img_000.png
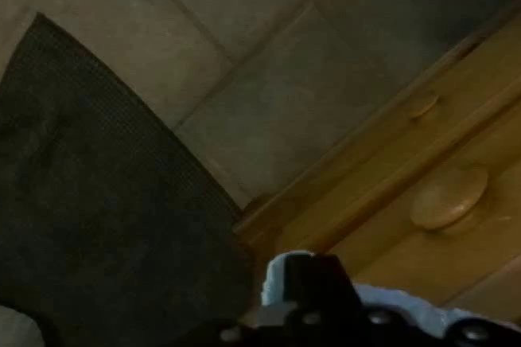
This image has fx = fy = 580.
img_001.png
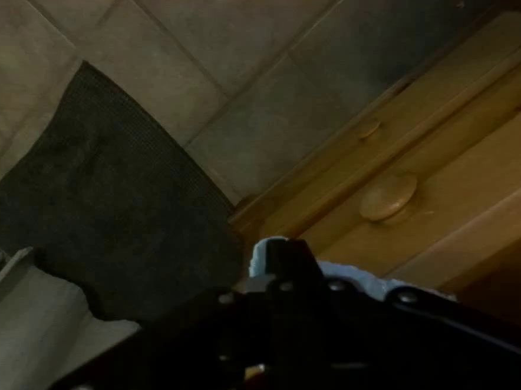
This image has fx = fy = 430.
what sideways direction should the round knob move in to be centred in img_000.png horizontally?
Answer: left
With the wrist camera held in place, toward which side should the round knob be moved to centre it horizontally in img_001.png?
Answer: left
